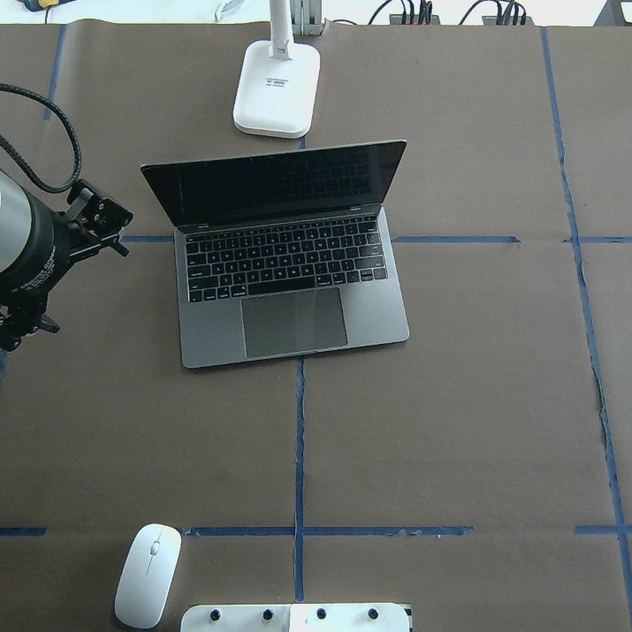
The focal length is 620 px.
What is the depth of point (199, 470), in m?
0.783
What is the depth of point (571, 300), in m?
0.863
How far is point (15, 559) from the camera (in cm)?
73.9
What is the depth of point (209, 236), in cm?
89.0
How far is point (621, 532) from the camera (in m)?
0.760
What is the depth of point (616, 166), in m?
0.941
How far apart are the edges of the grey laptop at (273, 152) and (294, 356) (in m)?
0.306
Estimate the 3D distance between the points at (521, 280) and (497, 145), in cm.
22.9
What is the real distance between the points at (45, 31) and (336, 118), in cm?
51.0
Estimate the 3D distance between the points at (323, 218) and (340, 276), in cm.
9.6
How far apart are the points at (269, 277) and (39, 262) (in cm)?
46.7
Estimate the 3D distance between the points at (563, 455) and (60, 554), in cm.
63.4
